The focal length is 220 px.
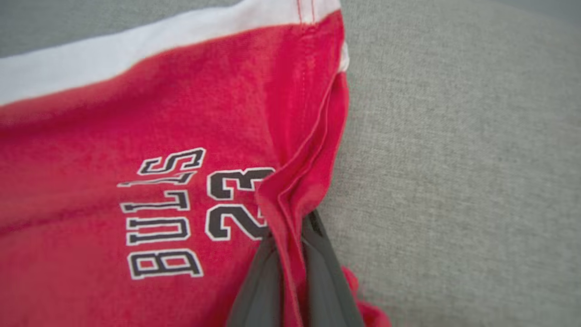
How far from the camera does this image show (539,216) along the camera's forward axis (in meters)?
0.083

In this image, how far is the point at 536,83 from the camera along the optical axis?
0.097 meters

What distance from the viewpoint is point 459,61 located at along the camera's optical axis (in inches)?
4.27

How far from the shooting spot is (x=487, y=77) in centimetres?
10.5

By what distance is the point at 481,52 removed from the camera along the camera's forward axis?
0.357 feet

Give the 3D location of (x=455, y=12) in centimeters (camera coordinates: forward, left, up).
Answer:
(11.7, -9.0, 9.3)

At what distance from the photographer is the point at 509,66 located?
10.5 cm

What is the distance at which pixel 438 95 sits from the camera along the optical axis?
103mm

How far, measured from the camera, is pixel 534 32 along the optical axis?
4.14 inches

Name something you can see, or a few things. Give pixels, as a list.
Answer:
- red cloth [135, 113]

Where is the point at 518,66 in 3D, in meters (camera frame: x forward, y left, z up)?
(0.103, -0.112, 0.057)
